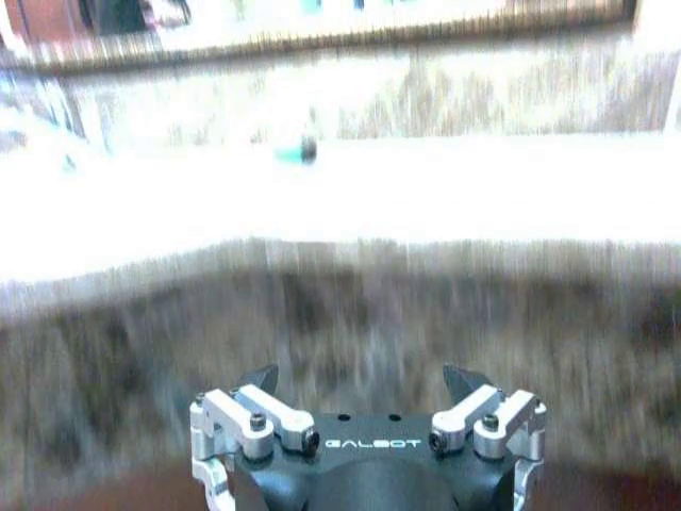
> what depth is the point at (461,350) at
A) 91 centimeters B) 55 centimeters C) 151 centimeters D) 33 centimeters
D)
